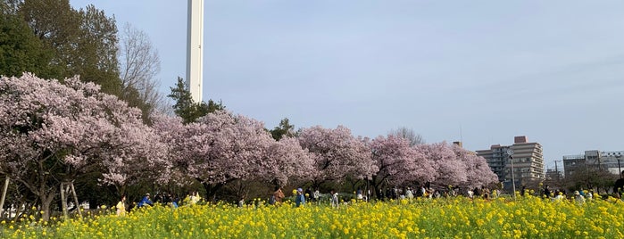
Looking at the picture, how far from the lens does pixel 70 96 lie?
20.8 m

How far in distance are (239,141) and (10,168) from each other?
11829 millimetres

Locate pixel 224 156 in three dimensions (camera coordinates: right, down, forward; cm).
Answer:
(-489, 207, 2841)

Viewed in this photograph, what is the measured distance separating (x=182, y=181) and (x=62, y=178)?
8.22m

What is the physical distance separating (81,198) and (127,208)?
597cm

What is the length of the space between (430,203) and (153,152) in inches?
541

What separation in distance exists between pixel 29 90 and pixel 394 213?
1643cm

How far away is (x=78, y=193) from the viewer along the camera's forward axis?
3034 cm

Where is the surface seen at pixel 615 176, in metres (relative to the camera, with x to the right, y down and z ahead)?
(40.79, 7.62, 68.31)

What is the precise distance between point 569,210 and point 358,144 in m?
29.0

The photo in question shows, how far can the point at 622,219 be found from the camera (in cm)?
862

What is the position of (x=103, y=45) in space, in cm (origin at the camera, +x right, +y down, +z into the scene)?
(-1382, -493, 3362)

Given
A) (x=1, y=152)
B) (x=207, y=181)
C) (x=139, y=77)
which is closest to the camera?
(x=1, y=152)

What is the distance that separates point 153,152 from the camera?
2323 cm

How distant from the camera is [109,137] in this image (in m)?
20.5

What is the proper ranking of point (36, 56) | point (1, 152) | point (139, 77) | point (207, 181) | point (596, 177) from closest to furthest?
point (1, 152)
point (36, 56)
point (207, 181)
point (139, 77)
point (596, 177)

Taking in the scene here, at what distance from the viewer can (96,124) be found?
65.9 ft

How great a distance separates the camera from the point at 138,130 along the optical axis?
21609 mm

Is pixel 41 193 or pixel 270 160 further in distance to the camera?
pixel 270 160

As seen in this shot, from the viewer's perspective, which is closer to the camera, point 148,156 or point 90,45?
point 148,156

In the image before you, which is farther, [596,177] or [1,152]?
[596,177]

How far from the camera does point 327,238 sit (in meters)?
8.12

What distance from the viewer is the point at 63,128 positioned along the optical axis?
19.6m
